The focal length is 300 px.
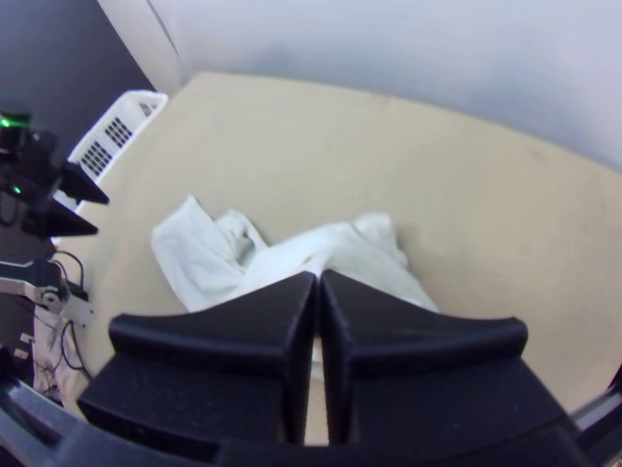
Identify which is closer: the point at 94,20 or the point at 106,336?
the point at 106,336

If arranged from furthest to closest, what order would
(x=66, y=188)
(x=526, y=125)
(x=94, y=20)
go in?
(x=94, y=20) → (x=526, y=125) → (x=66, y=188)

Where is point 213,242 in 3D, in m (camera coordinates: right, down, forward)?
(-0.154, 0.017, 0.455)

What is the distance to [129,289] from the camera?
461 millimetres

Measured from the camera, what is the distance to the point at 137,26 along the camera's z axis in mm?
932

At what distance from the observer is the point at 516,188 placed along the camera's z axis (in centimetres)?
35.3

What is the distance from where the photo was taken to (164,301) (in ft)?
1.41

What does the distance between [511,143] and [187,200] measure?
1.893ft

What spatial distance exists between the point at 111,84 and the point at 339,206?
162.3 centimetres

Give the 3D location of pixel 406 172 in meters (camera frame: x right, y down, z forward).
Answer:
(0.142, -0.089, 0.419)

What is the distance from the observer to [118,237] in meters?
0.53

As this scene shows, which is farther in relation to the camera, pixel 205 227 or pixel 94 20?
pixel 94 20

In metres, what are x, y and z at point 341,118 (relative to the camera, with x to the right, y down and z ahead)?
(0.055, -0.208, 0.507)

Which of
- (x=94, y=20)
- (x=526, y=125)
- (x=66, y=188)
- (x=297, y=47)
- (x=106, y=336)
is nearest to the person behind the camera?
(x=66, y=188)

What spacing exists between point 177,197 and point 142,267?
15.0cm

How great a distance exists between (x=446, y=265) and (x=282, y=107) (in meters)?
0.44

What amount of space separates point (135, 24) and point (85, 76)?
1.479 feet

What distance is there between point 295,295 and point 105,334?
21.64 inches

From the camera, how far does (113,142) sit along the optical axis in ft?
3.07

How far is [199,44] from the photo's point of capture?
0.85 metres

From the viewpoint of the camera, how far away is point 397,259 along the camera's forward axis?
34.1 centimetres

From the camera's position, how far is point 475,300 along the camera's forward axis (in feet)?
1.02

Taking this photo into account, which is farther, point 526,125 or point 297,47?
point 297,47
